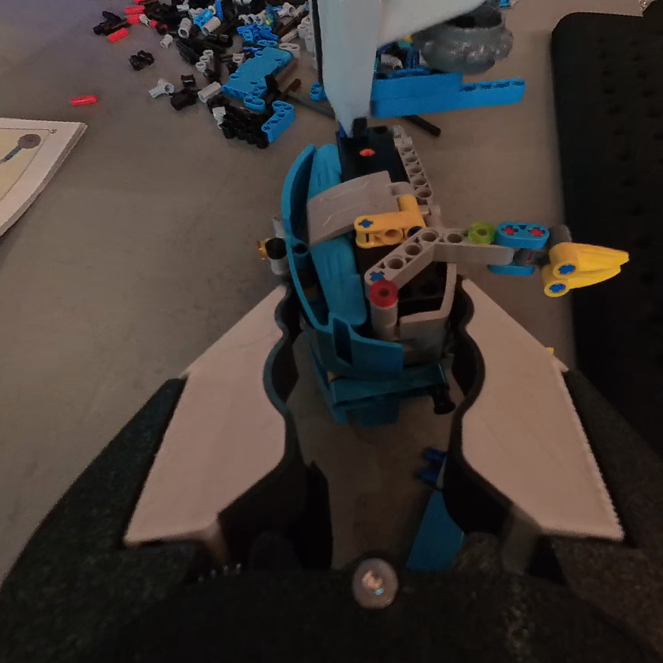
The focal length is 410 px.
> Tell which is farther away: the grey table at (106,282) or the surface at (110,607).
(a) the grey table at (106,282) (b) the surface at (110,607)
a
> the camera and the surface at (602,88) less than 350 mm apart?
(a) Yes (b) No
a
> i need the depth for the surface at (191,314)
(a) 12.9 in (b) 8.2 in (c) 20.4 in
b
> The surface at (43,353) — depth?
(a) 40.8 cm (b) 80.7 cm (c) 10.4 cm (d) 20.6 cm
d
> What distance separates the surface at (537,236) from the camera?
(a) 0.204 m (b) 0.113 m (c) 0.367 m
b
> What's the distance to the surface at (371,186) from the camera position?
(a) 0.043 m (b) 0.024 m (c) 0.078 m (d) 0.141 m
d
